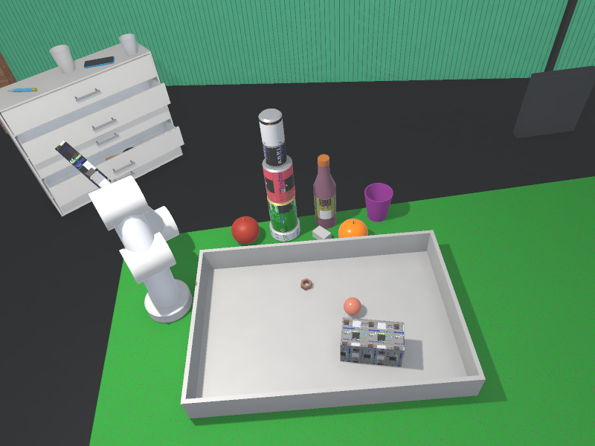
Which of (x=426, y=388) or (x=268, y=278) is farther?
(x=268, y=278)

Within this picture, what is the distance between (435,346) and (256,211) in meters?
1.60

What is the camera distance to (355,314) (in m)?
1.08

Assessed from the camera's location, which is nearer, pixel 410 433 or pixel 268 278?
pixel 410 433

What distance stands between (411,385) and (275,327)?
34.4 cm

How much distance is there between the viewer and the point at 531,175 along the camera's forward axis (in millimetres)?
2539

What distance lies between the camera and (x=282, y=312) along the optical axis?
3.676 ft

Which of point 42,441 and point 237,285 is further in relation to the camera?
point 42,441

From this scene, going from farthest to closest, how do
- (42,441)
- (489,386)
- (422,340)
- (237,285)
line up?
(42,441)
(237,285)
(422,340)
(489,386)

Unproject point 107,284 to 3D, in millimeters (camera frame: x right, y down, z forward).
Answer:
(-917, 296, 2221)

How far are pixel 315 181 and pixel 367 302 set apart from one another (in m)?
0.34

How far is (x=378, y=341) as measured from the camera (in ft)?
3.17

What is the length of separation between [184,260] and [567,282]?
38.55 inches

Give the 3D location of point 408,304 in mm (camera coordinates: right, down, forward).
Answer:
(269, 197, 1111)

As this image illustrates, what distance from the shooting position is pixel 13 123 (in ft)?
7.05

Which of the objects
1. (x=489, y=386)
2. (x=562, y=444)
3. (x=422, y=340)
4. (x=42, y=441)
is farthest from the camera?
(x=42, y=441)

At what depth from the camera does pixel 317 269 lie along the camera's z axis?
1204 millimetres

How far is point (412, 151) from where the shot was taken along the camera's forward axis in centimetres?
276.0

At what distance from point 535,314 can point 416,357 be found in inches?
12.17

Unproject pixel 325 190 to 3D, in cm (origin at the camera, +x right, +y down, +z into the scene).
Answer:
(7.3, -8.5, 120.3)

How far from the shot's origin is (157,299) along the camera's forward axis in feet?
3.59

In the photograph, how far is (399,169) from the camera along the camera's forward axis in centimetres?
265.1

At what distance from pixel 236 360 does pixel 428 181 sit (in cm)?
183.8
